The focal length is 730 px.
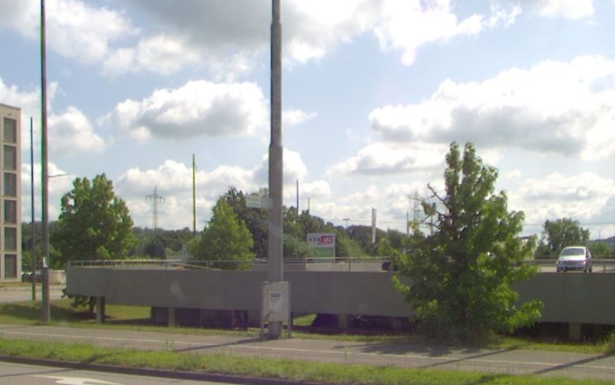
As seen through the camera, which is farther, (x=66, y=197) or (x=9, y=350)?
(x=66, y=197)

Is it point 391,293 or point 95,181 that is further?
point 95,181

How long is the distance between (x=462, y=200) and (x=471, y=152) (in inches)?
42.7

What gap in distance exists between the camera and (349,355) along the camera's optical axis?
488 inches

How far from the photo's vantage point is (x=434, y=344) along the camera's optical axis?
1482cm

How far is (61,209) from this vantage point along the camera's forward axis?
1698 inches

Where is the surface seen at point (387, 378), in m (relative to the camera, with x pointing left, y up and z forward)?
(-1.15, -2.58, 10.29)

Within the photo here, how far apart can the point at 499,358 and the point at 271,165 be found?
674 centimetres

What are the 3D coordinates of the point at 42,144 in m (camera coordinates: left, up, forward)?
(7.88, 1.37, 21.70)

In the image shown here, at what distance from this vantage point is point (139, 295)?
85.1 feet

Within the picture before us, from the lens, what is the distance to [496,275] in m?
17.1

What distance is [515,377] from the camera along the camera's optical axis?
1017cm

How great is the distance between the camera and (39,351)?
14.2m

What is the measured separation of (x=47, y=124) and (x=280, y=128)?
8.74 m

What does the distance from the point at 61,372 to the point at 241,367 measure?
328cm

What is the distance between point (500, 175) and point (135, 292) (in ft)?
49.5

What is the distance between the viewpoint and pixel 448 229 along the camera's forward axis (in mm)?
16086

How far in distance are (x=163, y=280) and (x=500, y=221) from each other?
13.8m

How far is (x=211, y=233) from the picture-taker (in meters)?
55.8

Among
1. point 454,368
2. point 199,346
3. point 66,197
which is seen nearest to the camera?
point 454,368

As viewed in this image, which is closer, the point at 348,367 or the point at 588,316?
the point at 348,367

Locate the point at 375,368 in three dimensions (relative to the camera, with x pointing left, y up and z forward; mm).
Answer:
(-1073, -2663, 11278)

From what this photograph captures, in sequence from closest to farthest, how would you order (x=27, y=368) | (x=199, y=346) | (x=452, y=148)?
(x=27, y=368), (x=199, y=346), (x=452, y=148)
